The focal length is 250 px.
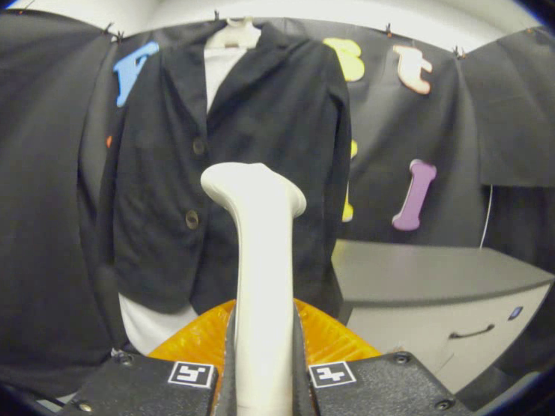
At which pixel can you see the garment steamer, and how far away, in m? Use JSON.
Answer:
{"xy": [261, 292], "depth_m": 0.097}

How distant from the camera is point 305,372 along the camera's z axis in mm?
63

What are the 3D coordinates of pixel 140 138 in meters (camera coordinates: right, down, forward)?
(-0.095, -0.057, 0.145)

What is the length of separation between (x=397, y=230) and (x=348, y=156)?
256 mm

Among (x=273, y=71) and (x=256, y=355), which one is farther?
(x=273, y=71)

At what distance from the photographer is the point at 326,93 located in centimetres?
14.8

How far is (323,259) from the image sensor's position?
6.06 inches

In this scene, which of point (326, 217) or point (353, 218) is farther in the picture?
point (353, 218)

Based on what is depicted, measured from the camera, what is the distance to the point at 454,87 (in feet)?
1.013

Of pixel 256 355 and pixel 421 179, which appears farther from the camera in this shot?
pixel 421 179

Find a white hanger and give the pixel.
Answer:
[234,36]

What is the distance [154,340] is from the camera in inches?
5.36

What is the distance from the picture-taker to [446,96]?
12.34 inches

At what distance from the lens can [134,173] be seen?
0.144 meters

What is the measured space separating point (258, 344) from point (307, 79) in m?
0.179

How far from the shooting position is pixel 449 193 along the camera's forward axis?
1.121ft

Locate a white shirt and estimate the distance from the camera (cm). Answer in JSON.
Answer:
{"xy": [218, 71], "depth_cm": 15.1}

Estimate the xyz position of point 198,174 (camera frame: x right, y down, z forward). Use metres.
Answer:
(-0.048, -0.023, 0.142)

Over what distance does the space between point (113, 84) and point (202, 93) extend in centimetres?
37.3

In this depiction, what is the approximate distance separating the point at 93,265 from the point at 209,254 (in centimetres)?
38.7
